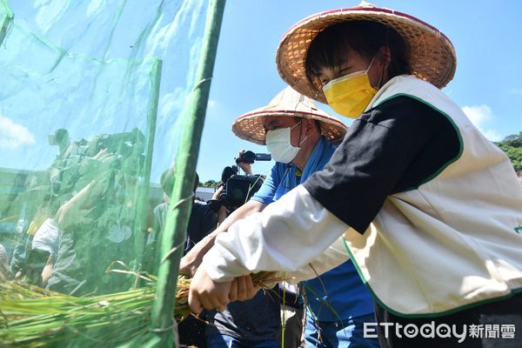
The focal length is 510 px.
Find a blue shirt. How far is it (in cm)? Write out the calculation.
Pixel: (336, 281)
Opposite edges: (291, 164), (346, 317)
Size in pixels = sqrt((346 - 291)**2 + (317 - 164)**2) = 163 px
Actual size ~ 47.7 cm
Depth = focal length * actual size / size in pixels = 510 * 47.7 / 163 = 149.2 cm
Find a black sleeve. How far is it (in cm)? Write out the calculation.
Pixel: (385, 158)
Opposite edges: (321, 204), (445, 115)
Size in pixels = sqrt((445 - 321)**2 + (204 - 115)**2) = 153 px
Actual size ~ 30.1 cm
Depth = focal length * actual size / size in pixels = 510 * 30.1 / 153 = 100.3 cm
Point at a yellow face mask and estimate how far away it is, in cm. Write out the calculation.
Pixel: (350, 93)
Opposite edges: (330, 105), (369, 81)
Size in pixels = sqrt((369 - 330)**2 + (105 - 81)**2) = 46 px
Actual size ~ 11.6 cm
Depth = focal length * actual size / size in pixels = 510 * 11.6 / 46 = 128.6 cm
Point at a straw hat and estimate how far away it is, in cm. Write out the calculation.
Pixel: (287, 110)
Opposite edges: (234, 121), (344, 123)
Size in pixels = sqrt((344 - 234)**2 + (123 - 121)**2) = 110 px
Actual size ~ 40.3 cm
Depth = focal length * actual size / size in pixels = 510 * 40.3 / 110 = 186.8 cm
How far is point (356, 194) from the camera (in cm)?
99.7
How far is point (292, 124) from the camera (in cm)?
179.8
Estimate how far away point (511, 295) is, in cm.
96.9
